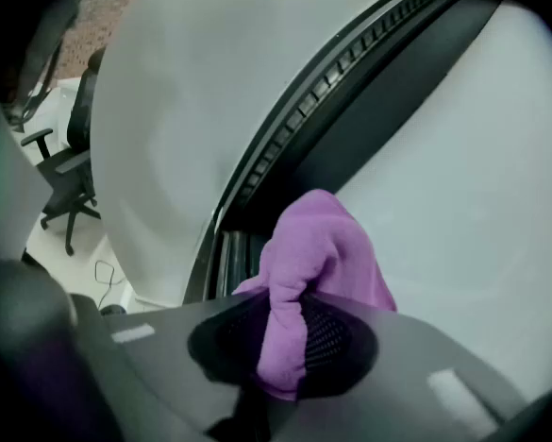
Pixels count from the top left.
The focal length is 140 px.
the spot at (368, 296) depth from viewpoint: 0.079 m
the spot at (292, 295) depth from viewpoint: 0.082 m
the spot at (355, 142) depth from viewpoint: 0.103 m
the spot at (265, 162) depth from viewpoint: 0.122 m
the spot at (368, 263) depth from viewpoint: 0.081 m
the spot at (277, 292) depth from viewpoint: 0.084 m
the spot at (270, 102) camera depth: 0.149 m
